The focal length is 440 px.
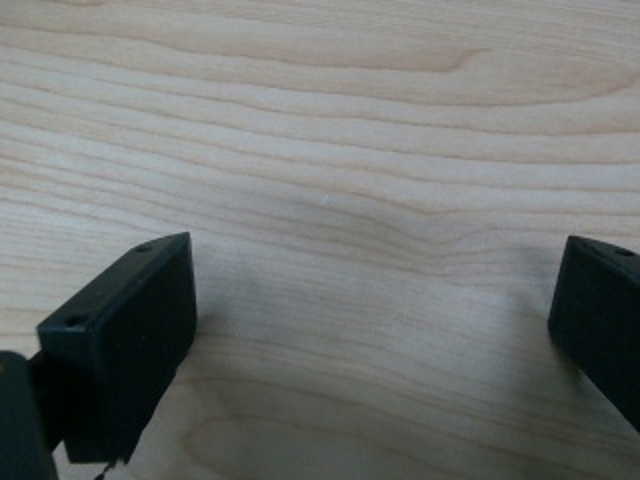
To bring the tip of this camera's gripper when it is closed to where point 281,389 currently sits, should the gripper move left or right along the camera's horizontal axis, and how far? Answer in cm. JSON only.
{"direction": "left", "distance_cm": 2.0}

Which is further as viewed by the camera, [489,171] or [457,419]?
[489,171]

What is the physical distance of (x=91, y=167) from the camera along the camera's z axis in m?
0.124

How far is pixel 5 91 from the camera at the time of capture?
0.139 metres

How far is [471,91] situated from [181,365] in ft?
0.375

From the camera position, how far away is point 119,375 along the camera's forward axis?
0.064 metres

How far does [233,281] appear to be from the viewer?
0.107 m

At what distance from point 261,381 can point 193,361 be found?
0.054 ft

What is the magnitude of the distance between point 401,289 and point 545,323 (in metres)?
0.034

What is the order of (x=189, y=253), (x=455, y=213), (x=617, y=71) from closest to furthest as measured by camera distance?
(x=189, y=253)
(x=455, y=213)
(x=617, y=71)

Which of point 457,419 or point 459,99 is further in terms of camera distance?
point 459,99

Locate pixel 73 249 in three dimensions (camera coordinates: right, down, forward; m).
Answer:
(-0.063, 0.002, 0.112)

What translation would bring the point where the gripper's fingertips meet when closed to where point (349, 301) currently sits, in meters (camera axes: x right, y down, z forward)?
(-0.004, 0.006, -0.008)

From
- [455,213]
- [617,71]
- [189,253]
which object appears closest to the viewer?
[189,253]

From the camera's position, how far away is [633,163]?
12.1 centimetres

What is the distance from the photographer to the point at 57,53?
0.146m

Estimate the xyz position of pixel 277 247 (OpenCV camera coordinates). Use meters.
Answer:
(-0.011, 0.002, 0.111)

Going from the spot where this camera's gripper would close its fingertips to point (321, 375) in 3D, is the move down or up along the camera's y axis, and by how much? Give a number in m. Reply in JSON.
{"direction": "down", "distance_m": 0.022}

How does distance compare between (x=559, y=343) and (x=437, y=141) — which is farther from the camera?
(x=437, y=141)

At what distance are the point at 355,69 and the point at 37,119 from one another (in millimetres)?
99

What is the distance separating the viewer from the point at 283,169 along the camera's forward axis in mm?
122

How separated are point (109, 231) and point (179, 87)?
5.3 cm

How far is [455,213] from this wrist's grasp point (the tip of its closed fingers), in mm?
29

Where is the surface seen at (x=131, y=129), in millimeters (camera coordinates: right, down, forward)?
(-56, -33, 130)

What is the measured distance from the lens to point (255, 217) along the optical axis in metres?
0.115

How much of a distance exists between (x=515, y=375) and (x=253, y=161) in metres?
0.086

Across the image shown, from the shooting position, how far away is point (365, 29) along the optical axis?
0.149m
